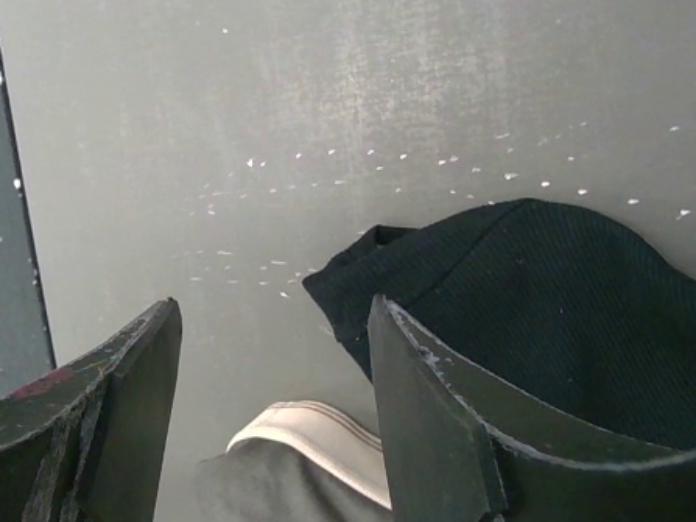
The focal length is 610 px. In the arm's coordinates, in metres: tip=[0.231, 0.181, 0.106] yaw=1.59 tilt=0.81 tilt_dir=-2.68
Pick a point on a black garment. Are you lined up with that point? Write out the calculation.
Black garment: pixel (544, 290)
Where the gripper would land if lowered straight down: (359, 262)
Offset right in the picture ~ 0.061 m
Offset up in the picture ~ -0.005 m
Picture right, in the arm's axes = (cos(yaw), sin(yaw)) = (cos(1.59), sin(1.59)) = (-0.019, 1.000)
Picture up, in the arm's axes = (-sin(yaw), cos(yaw)) = (-1.000, -0.019)
Move = offset right * picture right + offset up * picture up = 0.061 * (-0.019, 1.000) + (-0.005) * (-1.000, -0.019) = (0.004, 0.061) m
Goal = tip + move = (0.231, 0.181) + (0.004, 0.061) = (0.235, 0.242) m
Length of the move = sqrt(0.004**2 + 0.061**2) = 0.061 m
Lined up (within 0.02 m)? 0.061 >= 0.02, so no
